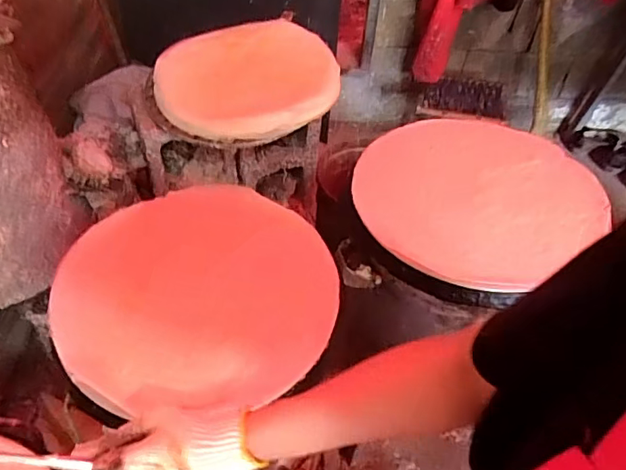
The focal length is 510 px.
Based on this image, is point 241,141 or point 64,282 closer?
point 64,282

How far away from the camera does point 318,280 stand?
714 mm

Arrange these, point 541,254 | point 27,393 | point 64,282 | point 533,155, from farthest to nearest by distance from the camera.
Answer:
point 27,393
point 533,155
point 541,254
point 64,282

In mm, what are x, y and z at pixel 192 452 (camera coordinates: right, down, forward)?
(-102, 182, 427)

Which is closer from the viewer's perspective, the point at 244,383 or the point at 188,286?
the point at 244,383

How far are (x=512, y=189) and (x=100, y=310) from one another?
668mm

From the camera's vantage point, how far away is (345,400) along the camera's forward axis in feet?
1.471

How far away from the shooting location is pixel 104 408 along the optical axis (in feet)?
1.915

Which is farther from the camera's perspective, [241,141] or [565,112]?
[565,112]

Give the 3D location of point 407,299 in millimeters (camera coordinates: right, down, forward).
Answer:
(150, 103, 847)

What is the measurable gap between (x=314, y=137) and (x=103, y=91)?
38.06 inches

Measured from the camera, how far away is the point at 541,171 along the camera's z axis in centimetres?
90.5

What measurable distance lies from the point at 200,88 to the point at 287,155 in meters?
0.265

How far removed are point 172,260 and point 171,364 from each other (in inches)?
6.75

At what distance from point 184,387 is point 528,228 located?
1.816ft

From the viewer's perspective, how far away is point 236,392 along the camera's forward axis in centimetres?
59.2

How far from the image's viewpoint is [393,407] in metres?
0.447

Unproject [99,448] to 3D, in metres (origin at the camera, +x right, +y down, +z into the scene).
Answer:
(-0.197, 0.196, 0.459)

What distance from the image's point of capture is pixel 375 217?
0.796 m

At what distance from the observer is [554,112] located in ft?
7.644

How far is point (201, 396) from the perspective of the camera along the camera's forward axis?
0.593 meters

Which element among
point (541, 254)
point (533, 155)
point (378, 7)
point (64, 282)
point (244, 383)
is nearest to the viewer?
point (244, 383)

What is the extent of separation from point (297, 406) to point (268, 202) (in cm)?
41.0
